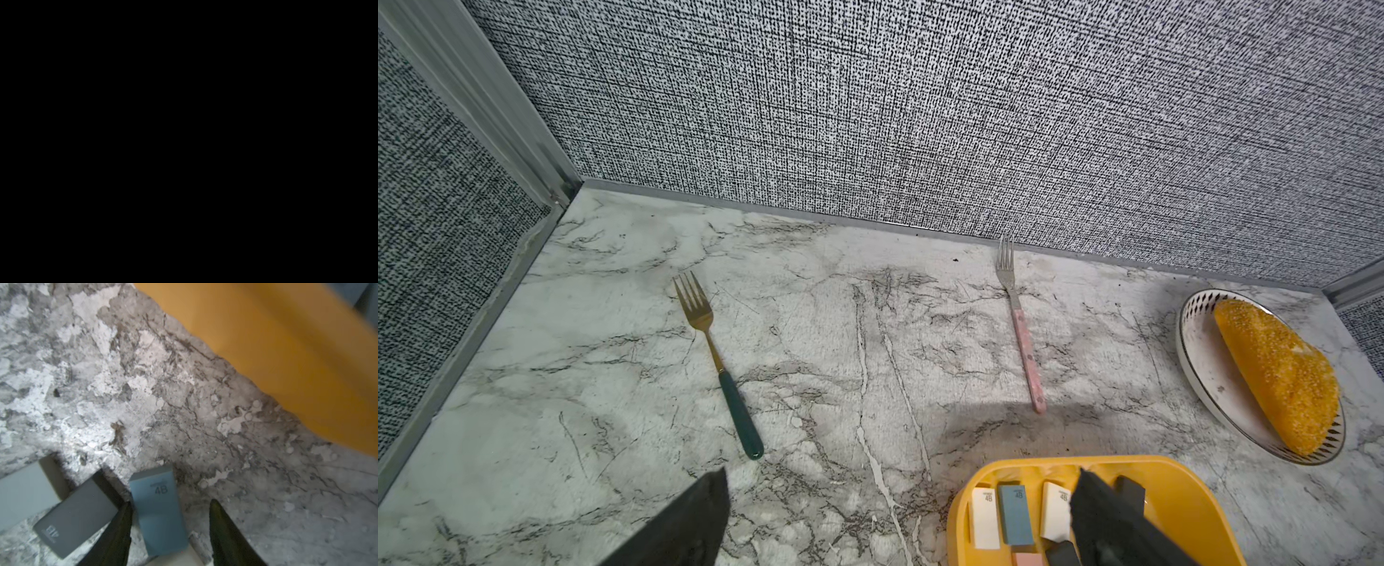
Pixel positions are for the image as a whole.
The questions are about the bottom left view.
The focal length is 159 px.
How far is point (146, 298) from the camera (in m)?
0.085
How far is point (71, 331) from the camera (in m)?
0.086
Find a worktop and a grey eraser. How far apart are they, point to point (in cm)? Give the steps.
Worktop: at (269, 503), depth ≈ 10.0 cm
Grey eraser: at (11, 493), depth ≈ 8.5 cm
Gap in the image plane ≈ 14.8 cm
Depth gap = 10.0 − 8.5 = 1.5 cm
Straight-line distance = √(gap in the image plane² + depth gap²) = √(14.8² + 1.5²) = 14.9 cm
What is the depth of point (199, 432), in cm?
9.4
